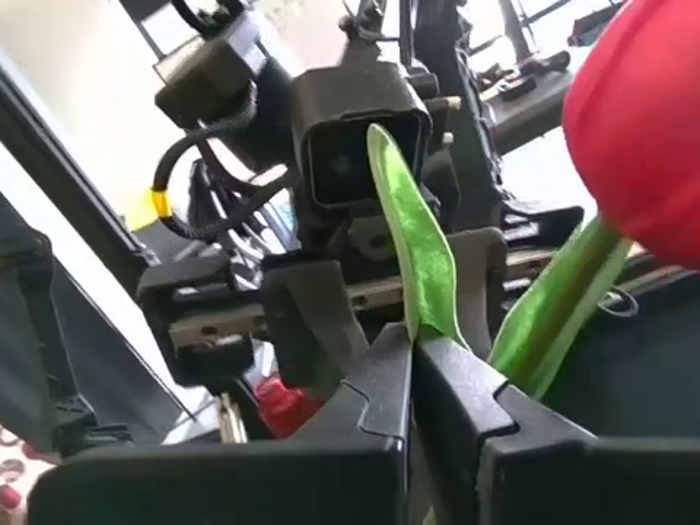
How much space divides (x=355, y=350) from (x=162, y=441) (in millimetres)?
2710

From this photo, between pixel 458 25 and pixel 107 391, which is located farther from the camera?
pixel 107 391

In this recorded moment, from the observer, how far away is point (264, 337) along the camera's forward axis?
20.5 cm

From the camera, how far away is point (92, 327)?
2.414 meters

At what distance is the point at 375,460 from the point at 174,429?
2.886m

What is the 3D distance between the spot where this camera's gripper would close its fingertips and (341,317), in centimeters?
6.4

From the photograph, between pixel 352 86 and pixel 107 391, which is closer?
pixel 352 86

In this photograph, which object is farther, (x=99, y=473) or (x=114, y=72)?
(x=114, y=72)

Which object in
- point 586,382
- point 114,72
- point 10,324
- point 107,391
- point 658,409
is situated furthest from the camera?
point 114,72

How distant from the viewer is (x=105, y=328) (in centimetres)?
246.6

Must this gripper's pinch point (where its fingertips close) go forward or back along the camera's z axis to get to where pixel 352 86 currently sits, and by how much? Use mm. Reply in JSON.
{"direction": "forward", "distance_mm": 71}

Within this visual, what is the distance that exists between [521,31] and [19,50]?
3.186 m

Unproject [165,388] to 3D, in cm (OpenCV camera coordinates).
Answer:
(-100.6, 69.1, 263.8)

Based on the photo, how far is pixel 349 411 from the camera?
0.213 feet

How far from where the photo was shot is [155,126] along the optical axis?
3.221m

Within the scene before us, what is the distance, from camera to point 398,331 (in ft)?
0.317

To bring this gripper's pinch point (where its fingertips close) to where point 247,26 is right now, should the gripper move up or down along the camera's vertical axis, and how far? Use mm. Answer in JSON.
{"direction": "up", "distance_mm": 128}

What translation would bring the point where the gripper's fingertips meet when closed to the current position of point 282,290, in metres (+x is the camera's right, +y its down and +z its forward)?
(-0.040, -0.008, 0.065)

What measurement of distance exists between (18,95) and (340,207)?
41.2 centimetres

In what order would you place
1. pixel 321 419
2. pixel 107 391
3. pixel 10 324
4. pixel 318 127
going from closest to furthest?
pixel 321 419
pixel 318 127
pixel 10 324
pixel 107 391

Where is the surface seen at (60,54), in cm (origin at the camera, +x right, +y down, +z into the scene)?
(-181.1, -130.3, 303.6)

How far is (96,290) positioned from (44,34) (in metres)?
1.738

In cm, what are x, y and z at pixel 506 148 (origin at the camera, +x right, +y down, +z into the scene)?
(27.1, -19.8, 80.4)

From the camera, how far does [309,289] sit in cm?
17.3

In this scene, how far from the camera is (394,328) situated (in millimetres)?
99

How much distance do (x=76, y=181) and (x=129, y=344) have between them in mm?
2305

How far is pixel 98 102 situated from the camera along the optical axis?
10.354ft
